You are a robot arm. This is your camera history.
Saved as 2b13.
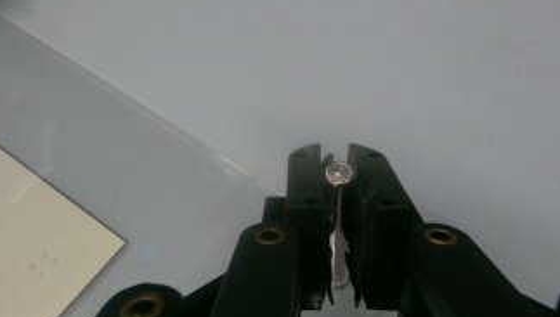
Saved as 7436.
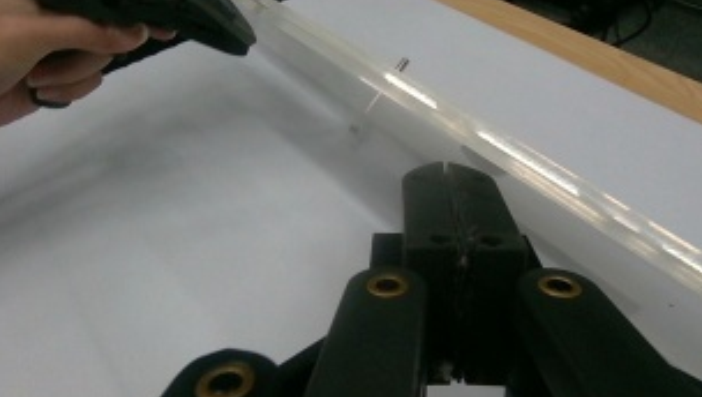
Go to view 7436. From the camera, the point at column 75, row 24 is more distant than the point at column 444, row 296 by 21 centimeters.
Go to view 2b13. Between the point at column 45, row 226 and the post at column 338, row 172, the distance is 13 centimeters.
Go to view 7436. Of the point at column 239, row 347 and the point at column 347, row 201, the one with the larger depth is the point at column 347, row 201.
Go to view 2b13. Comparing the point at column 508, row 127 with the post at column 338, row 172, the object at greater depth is the point at column 508, row 127.
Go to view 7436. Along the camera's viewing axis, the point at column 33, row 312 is 32 centimeters out.
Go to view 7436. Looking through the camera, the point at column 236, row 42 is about 31 centimeters away.
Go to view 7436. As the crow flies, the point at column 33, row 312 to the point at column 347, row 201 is 20 centimeters.
